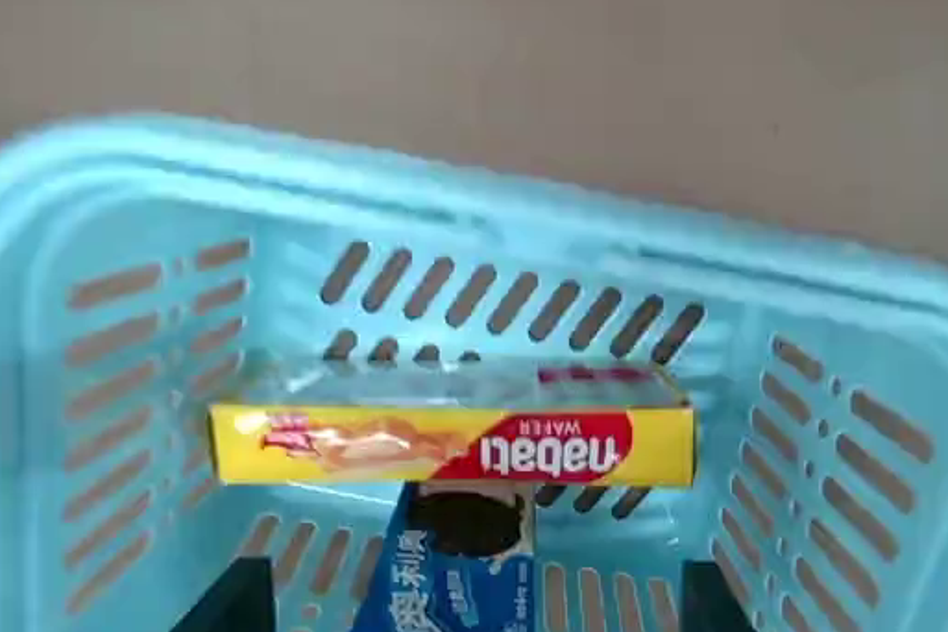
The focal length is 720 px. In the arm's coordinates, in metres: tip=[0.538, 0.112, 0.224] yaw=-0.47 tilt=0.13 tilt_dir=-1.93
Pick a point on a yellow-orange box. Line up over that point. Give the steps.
Yellow-orange box: at (449, 442)
Spot straight below the gripper: (503, 329)
Gap right in the image: about -0.020 m
Gap up in the image: about -0.024 m
Image right, in the arm's axes = (cos(yaw), sin(yaw)) = (cos(-0.47), sin(-0.47)) = (0.892, -0.453)
Image up, in the arm's axes = (-sin(yaw), cos(yaw)) = (0.453, 0.892)
Move = gap right * image right + gap up * image up = -0.020 * (0.892, -0.453) + (-0.024) * (0.453, 0.892) = (-0.029, -0.012) m
Goal = tip + move = (0.538, 0.112) + (-0.029, -0.012) = (0.509, 0.100) m
Distance to move = sqrt((-0.029)^2 + (-0.012)^2) = 0.031 m
Lined up already (within 0.02 m)? 0.031 >= 0.02, so no
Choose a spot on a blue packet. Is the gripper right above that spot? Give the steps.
Blue packet: at (435, 625)
Spot straight below the gripper: (503, 329)
Gap right in the image: about -0.020 m
Gap up in the image: about -0.064 m
Image right, in the arm's axes = (cos(yaw), sin(yaw)) = (cos(-0.47), sin(-0.47)) = (0.892, -0.453)
Image up, in the arm's axes = (-sin(yaw), cos(yaw)) = (0.453, 0.892)
Move = gap right * image right + gap up * image up = -0.020 * (0.892, -0.453) + (-0.064) * (0.453, 0.892) = (-0.047, -0.048) m
Goal = tip + move = (0.538, 0.112) + (-0.047, -0.048) = (0.491, 0.064) m
Distance to move = sqrt((-0.047)^2 + (-0.048)^2) = 0.067 m
Lined up (within 0.02 m)? 0.067 >= 0.02, so no
